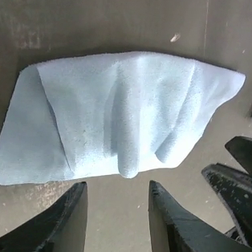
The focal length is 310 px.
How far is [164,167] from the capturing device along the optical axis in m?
0.210

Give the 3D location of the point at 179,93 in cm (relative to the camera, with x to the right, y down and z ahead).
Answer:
(2.7, -1.6, 16.2)

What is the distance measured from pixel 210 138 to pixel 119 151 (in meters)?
0.097

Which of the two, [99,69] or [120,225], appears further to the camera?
[120,225]

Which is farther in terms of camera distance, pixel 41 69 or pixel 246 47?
pixel 246 47

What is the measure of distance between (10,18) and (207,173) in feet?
0.413

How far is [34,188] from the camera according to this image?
145 millimetres

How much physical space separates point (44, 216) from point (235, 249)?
0.058 m

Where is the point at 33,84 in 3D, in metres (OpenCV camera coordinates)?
(-0.033, -0.015, 0.113)

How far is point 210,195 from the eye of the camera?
304mm

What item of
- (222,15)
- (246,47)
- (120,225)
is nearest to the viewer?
(222,15)

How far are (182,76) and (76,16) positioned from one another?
67mm

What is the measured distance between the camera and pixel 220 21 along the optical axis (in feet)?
0.525

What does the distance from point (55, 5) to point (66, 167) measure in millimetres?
76

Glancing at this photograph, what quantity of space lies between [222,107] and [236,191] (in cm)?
7.0

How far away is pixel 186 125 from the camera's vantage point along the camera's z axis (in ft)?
0.581

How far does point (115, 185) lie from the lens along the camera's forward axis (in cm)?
18.8

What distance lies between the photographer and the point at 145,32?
133 mm

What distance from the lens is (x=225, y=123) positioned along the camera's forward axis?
9.04 inches

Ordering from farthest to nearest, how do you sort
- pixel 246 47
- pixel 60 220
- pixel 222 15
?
1. pixel 246 47
2. pixel 222 15
3. pixel 60 220

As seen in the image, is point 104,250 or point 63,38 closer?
point 63,38

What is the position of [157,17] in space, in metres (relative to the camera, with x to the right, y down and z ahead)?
(0.013, -0.044, 0.132)

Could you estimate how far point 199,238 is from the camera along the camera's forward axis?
8.1 cm
